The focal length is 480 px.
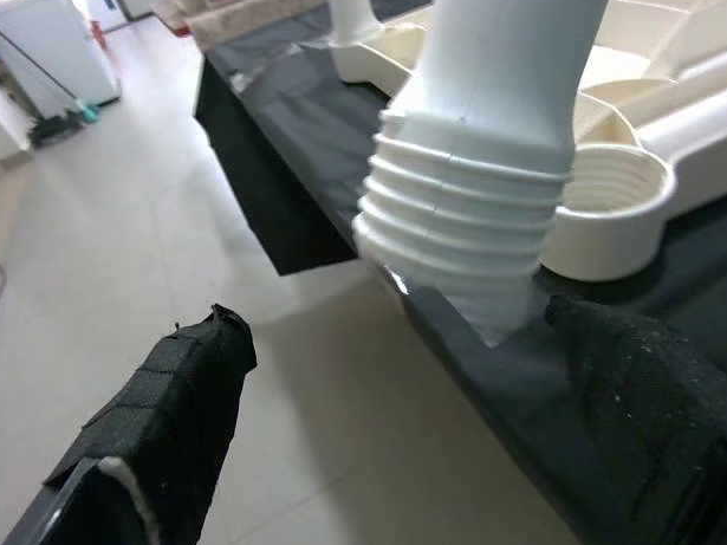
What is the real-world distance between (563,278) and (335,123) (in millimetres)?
251

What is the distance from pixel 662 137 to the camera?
0.220 meters

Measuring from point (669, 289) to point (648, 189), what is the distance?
0.042 m

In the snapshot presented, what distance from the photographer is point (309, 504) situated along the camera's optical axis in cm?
89.3

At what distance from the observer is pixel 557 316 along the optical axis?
0.337 ft

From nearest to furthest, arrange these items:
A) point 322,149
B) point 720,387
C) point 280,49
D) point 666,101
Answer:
point 720,387 → point 666,101 → point 322,149 → point 280,49

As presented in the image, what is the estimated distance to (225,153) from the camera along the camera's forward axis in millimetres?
872

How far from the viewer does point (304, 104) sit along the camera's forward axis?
1.480 feet

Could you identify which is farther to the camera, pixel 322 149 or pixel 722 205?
pixel 322 149

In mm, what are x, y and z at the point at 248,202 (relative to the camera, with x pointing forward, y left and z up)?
(957, 227, 138)

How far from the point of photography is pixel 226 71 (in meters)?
0.640

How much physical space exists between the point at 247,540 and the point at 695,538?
3.156 ft

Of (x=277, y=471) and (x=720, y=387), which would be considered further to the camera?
(x=277, y=471)

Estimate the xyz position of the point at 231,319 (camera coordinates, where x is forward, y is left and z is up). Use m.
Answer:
(0.100, 0.027, -0.010)

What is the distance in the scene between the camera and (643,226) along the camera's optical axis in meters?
0.187

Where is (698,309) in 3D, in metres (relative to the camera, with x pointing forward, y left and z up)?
(0.180, -0.128, -0.014)

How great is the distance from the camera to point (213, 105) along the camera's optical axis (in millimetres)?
805

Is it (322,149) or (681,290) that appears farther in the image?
(322,149)

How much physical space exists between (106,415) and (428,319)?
16.5 centimetres

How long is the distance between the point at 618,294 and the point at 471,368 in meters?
0.070

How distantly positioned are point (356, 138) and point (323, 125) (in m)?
0.047

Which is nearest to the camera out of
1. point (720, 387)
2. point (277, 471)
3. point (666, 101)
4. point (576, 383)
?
point (720, 387)

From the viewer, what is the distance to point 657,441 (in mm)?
68
